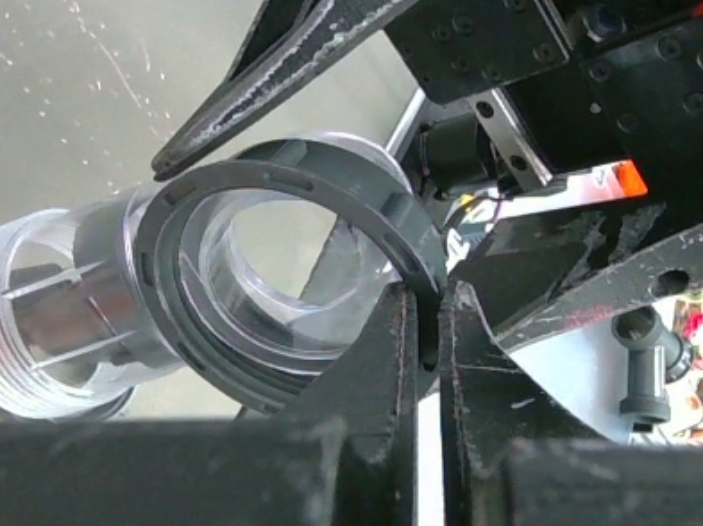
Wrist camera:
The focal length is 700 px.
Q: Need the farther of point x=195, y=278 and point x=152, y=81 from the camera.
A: Point x=152, y=81.
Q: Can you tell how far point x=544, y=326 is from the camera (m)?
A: 0.163 m.
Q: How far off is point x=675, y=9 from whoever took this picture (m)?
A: 0.150 m.
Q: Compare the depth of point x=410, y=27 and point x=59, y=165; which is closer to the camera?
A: Point x=410, y=27.
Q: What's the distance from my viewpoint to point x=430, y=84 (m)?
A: 0.196 m.
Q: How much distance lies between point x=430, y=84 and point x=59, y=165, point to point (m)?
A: 0.228 m.
